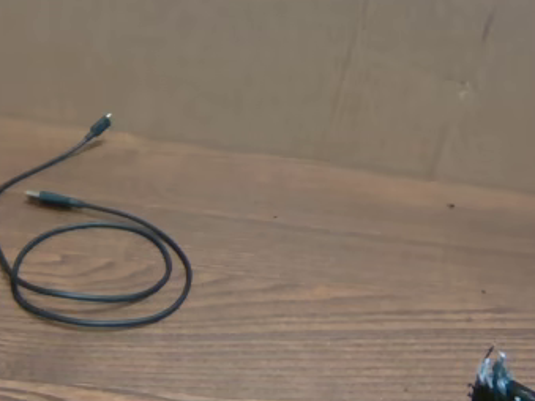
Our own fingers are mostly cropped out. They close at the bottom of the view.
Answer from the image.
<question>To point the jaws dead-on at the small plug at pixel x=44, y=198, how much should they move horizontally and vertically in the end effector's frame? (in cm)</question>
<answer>16.1 cm left, then 11.1 cm down</answer>
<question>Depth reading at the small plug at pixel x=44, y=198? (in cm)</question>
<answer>44.4 cm</answer>
